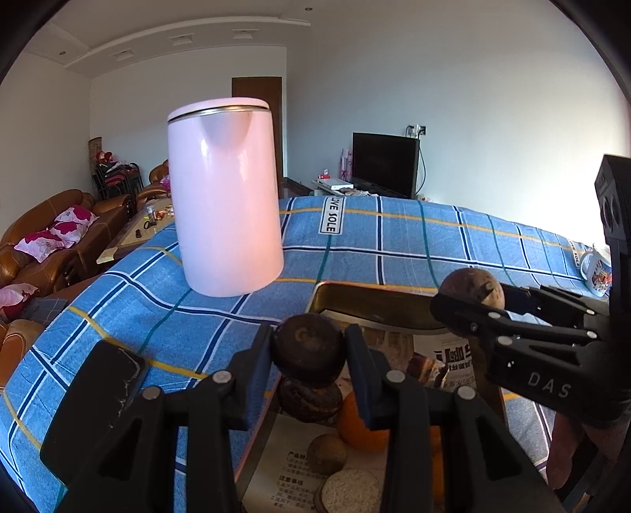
(1) Please tell me the depth of the small dark brown round fruit located at (308, 350) as seen from the camera. A rough figure will do.
Solution: About 10 centimetres.
(2) Please tell me the depth of the gold-rimmed box located at (371, 302) as seen from the camera. A rough figure will do.
Solution: About 22 centimetres.
(3) Please tell me the depth of the blue checked tablecloth located at (394, 245) as seen from the camera. A rough figure will do.
Solution: About 36 centimetres.
(4) Please tell me the depth of the tall pink kettle located at (225, 197) as seen from the camera. A rough figure will do.
Solution: About 22 centimetres.
(5) Please tell me the depth of the spot at (448, 129) as seen from the camera. A rough figure will do.
Solution: About 121 centimetres.
(6) Please tell me the depth of the spot at (132, 178) as seen from the camera. A rough figure will do.
Solution: About 278 centimetres.
